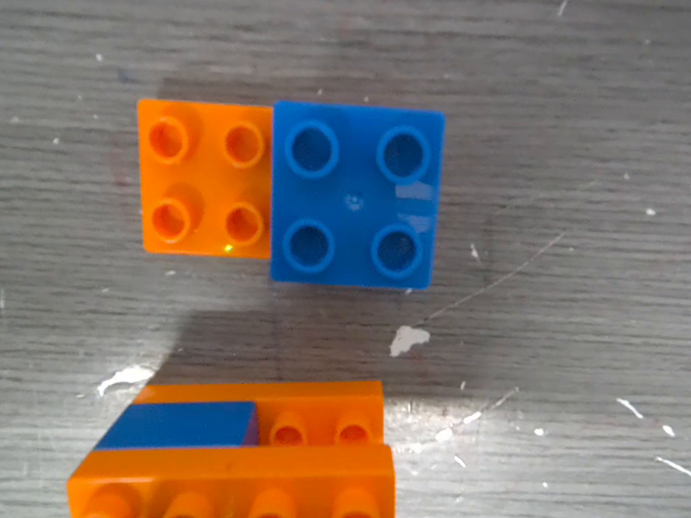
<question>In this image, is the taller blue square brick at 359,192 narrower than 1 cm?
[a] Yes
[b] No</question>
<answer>[b] No</answer>
